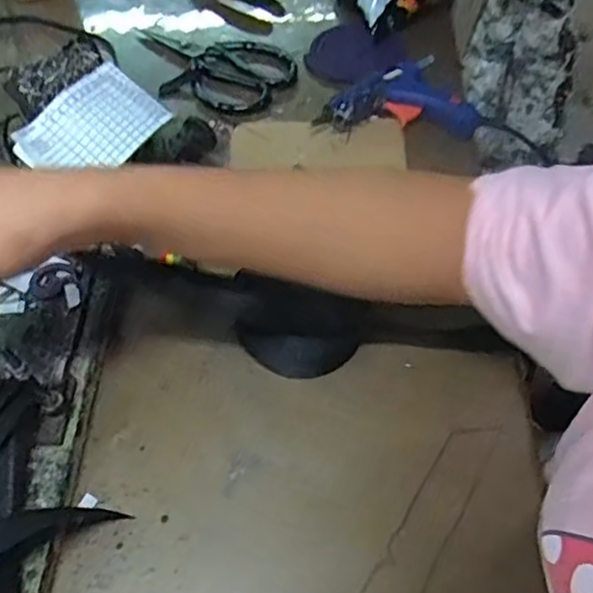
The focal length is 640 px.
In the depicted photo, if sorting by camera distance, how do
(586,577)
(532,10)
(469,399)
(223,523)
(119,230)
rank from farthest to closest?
(532,10) → (469,399) → (223,523) → (119,230) → (586,577)

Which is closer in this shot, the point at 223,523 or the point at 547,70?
the point at 223,523

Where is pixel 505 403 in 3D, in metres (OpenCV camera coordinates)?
(0.140, 0.074, 0.432)

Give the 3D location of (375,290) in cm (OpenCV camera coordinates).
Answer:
(4.5, -0.2, 37.2)

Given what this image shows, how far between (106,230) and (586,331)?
0.779 feet

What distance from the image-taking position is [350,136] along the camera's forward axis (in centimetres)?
59.8

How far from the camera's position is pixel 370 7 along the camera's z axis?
65.7cm

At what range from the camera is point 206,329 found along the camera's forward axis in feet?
1.56

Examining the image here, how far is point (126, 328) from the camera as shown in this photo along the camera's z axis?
0.47m

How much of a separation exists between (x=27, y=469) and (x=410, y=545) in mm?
246

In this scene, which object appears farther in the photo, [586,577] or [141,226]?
[141,226]

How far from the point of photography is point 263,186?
0.34 metres

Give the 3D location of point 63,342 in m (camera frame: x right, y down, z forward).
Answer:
(-0.167, 0.035, 0.455)

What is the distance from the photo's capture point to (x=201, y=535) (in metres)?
0.39

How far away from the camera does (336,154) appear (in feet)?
1.95

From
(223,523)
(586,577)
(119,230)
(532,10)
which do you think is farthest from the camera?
(532,10)

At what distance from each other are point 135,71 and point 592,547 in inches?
24.40

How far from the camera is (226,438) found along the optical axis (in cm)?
42.8

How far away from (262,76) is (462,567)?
0.47 meters

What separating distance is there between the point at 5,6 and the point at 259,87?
34.3 centimetres

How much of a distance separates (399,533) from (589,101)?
1.325 ft

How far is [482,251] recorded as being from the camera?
0.33m

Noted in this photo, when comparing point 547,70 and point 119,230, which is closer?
point 119,230
